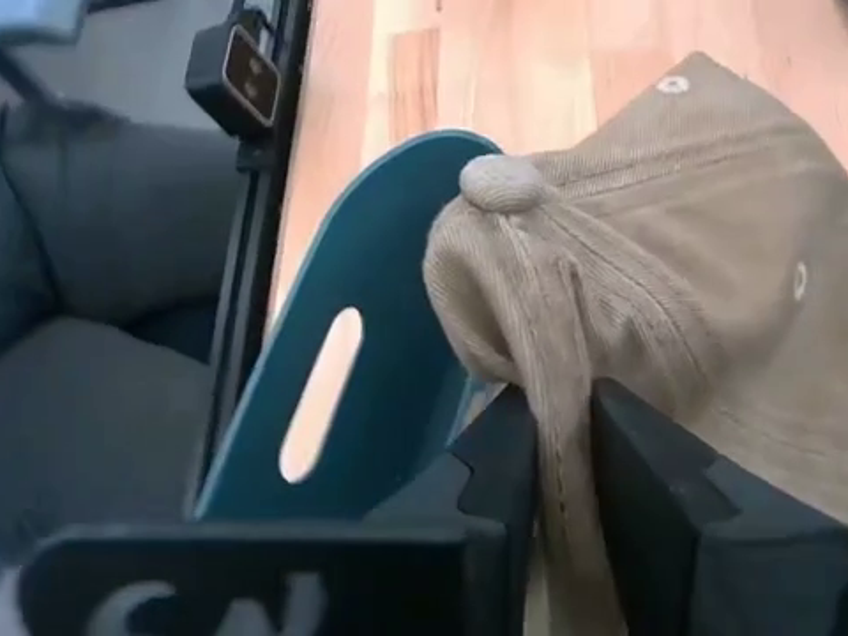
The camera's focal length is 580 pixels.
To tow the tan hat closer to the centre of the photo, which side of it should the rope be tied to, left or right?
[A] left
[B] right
[A]
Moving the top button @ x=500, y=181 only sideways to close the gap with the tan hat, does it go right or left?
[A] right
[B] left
[A]
